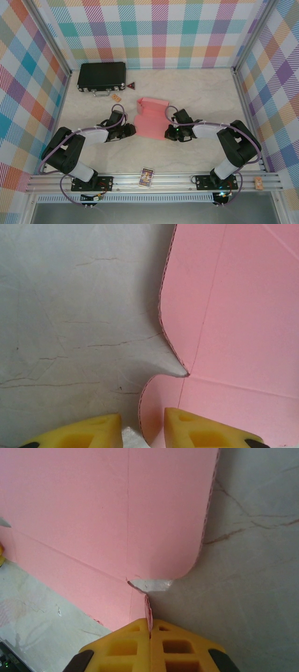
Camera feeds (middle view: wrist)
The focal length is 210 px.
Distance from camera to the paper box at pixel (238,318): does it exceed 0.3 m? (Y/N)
N
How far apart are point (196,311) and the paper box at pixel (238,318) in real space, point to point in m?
0.033 m
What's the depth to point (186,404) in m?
0.104 m
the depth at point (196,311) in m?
0.102 m
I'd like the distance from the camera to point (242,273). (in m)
0.118 m
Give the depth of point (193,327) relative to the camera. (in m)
0.102 m
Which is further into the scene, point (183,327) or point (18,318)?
point (183,327)
